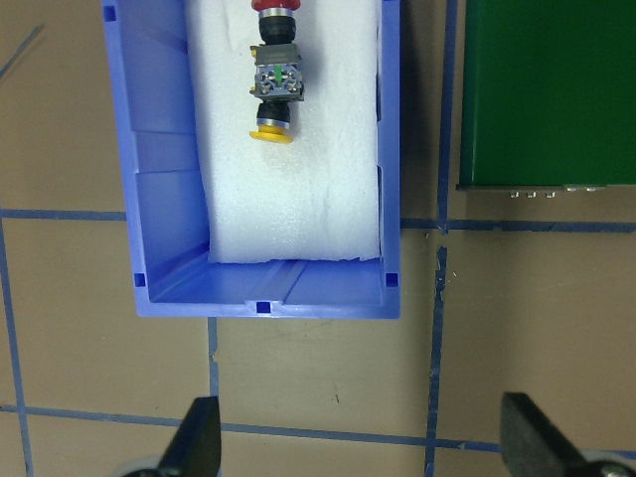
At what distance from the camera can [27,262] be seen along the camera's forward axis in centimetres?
51.1

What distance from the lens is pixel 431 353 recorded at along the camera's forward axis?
0.48 metres

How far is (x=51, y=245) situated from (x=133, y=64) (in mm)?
269

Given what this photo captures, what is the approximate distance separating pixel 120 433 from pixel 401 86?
495 millimetres

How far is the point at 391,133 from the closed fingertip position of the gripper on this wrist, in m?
0.20

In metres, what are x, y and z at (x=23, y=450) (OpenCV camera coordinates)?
(-0.363, 0.257, 0.559)

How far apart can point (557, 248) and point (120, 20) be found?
16.55 inches

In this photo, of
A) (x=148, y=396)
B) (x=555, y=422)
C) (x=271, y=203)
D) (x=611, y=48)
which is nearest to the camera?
(x=611, y=48)

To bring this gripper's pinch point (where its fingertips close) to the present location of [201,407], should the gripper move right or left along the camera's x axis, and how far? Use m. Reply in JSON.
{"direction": "left", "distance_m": 0.048}

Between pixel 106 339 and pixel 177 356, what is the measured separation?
83 millimetres

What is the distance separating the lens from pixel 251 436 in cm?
51.9

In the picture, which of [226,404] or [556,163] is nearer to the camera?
[556,163]

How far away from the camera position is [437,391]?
485 millimetres

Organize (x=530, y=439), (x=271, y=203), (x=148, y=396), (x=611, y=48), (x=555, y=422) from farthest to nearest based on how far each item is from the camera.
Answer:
(x=148, y=396), (x=555, y=422), (x=271, y=203), (x=611, y=48), (x=530, y=439)

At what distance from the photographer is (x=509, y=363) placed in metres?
0.47

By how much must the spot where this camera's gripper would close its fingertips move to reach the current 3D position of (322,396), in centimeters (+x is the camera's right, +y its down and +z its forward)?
(-1.1, 11.2, 34.0)

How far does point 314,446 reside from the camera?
51.3cm

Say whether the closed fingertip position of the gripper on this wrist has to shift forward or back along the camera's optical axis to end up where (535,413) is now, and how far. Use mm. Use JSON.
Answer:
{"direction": "back", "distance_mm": 32}

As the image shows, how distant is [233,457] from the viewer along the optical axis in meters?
0.53

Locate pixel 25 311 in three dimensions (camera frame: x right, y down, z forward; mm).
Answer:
(-336, 81, 523)

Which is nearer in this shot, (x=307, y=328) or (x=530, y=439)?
(x=530, y=439)

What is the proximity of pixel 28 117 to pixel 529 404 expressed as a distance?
20.98 inches

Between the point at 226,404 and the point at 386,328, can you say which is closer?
the point at 386,328

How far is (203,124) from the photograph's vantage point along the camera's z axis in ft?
1.40

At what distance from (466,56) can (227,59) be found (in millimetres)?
207

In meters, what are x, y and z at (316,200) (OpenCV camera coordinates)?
(-0.004, -0.037, 0.428)

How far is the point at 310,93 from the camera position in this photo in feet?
1.35
